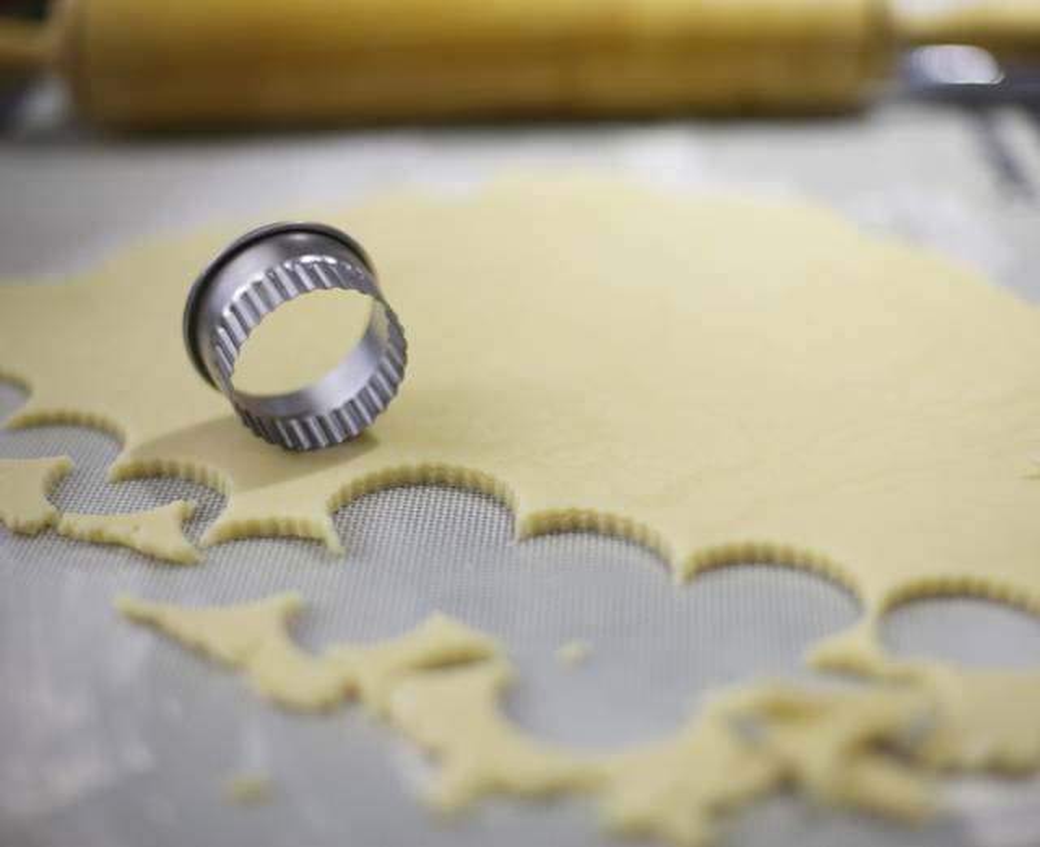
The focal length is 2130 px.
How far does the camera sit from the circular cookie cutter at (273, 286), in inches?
22.5 inches
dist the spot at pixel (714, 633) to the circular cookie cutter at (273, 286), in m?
0.151 meters
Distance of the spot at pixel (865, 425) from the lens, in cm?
59.5 centimeters
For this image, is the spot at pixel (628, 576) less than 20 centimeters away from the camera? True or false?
False
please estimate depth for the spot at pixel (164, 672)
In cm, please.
51.8 centimeters
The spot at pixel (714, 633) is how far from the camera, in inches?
20.7 inches
